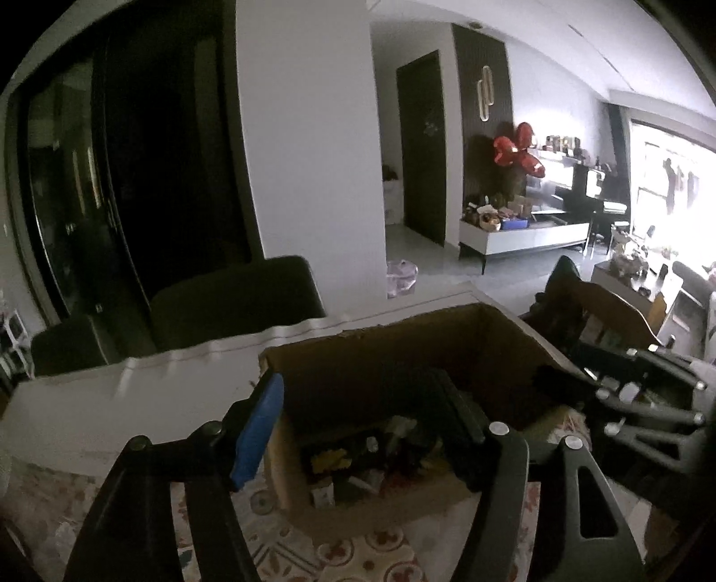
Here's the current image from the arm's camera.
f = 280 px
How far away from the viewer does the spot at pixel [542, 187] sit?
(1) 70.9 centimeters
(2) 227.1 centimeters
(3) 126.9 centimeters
2

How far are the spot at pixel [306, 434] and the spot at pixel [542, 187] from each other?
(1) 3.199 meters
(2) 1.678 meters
1

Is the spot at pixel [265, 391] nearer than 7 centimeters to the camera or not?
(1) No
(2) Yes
1

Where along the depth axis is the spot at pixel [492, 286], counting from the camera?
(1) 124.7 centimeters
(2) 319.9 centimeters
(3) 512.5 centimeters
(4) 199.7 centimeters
4

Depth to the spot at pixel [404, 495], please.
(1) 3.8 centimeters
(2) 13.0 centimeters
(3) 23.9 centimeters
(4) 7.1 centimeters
2

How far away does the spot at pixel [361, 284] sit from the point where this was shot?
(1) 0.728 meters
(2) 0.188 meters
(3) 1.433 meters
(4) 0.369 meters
3

